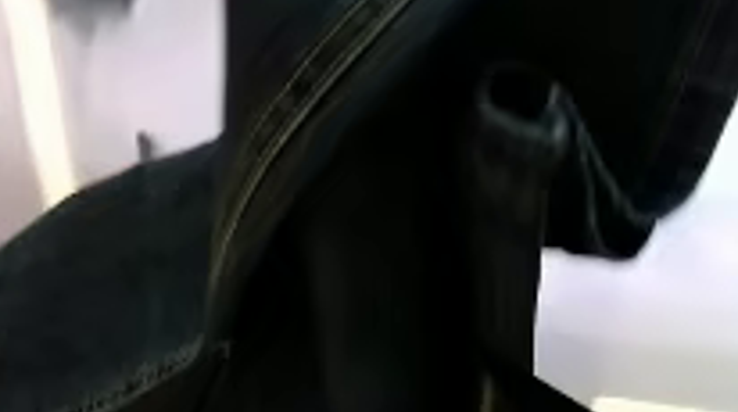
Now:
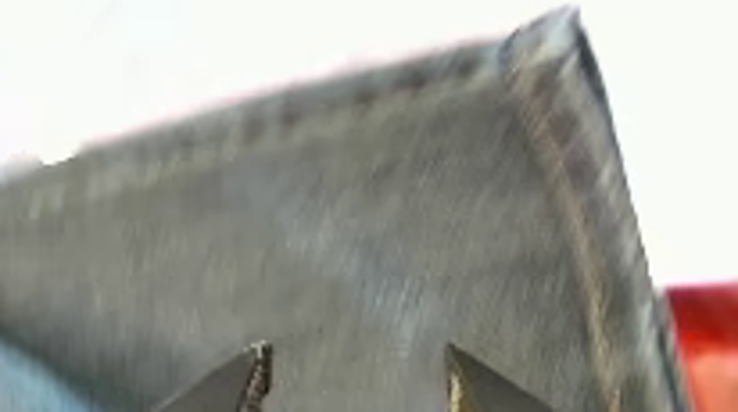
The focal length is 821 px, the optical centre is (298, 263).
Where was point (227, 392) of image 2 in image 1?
on the gripper
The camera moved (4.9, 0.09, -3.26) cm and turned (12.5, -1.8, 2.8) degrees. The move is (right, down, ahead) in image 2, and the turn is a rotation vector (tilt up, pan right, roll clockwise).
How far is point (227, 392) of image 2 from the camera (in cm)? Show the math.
In image 1: it moves with the camera, so can't triangulate
Depth: about 14.7 cm
